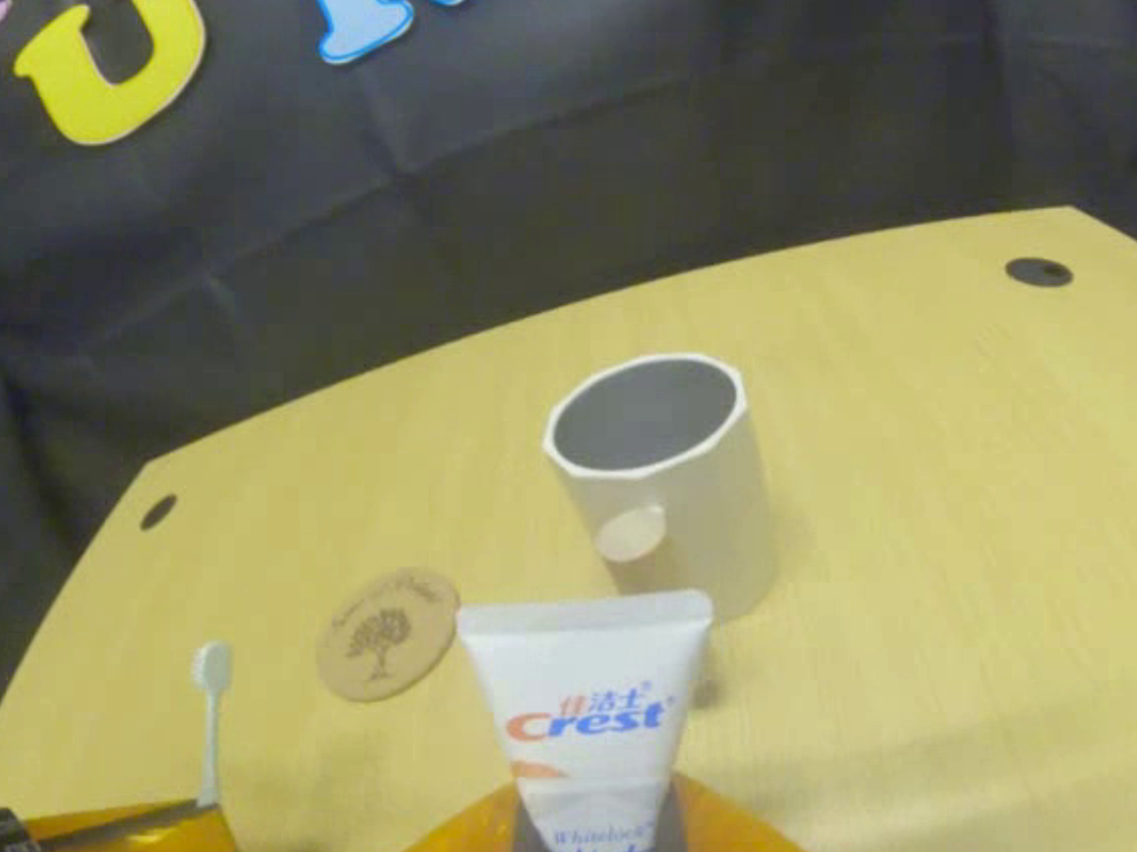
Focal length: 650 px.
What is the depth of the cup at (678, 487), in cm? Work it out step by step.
True size ≈ 6.5 cm
Endpoints: (580, 510), (761, 469)
Size in the image = sqrt((761 - 580)^2 + (510 - 469)^2) = 186 px
Depth = focal length * true size / size in the image = 650 * 6.5 / 186 = 22.7 cm
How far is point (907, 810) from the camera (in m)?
0.183
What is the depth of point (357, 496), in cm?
45.8
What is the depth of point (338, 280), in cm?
65.3
